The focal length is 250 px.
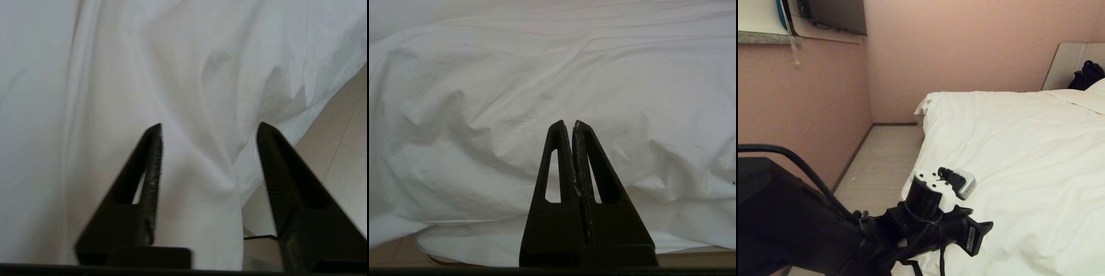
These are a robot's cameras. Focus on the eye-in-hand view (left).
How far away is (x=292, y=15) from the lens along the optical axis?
0.875 ft

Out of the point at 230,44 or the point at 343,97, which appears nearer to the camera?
the point at 230,44

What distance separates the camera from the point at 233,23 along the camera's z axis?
0.24 metres

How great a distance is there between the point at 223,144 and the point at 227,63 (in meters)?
0.08

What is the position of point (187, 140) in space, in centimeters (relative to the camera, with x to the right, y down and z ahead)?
(0.4, 0.1, 19.8)

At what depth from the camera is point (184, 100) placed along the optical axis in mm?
206

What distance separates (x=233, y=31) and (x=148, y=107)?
0.12m

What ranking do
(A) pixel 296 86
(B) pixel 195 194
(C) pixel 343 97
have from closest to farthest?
(B) pixel 195 194 → (A) pixel 296 86 → (C) pixel 343 97

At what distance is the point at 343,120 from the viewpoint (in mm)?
974

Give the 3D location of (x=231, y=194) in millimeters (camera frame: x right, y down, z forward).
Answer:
(39, 46, 199)

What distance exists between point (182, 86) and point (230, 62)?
0.205ft

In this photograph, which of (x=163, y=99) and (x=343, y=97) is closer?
(x=163, y=99)

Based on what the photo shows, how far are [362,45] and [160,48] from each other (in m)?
0.26

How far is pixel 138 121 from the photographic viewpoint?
0.603 feet

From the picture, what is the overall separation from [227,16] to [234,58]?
0.04m

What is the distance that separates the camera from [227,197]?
0.20 metres

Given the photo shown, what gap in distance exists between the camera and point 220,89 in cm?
22.9

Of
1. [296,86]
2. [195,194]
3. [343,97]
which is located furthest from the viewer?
[343,97]

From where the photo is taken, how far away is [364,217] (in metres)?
0.83

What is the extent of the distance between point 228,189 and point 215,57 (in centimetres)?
11.9

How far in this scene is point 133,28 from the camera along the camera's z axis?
0.678 feet

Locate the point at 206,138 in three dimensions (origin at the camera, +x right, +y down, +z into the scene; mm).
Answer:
(19, 1, 202)
